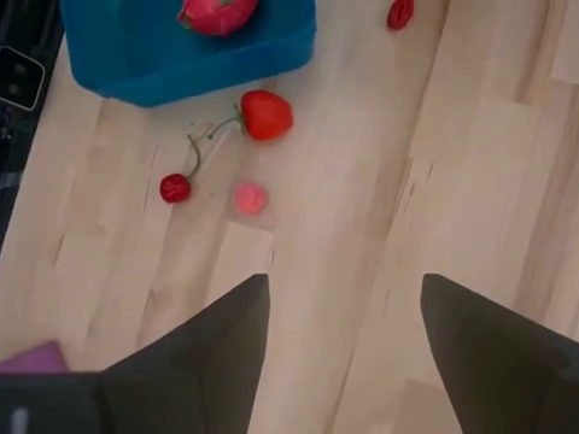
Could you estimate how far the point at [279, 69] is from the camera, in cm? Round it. 33 cm.
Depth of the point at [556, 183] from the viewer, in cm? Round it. 30 cm.
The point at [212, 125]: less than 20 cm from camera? No.
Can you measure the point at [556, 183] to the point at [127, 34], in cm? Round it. 39 cm.
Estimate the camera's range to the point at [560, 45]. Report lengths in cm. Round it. 30 cm.
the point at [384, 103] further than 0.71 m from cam No.
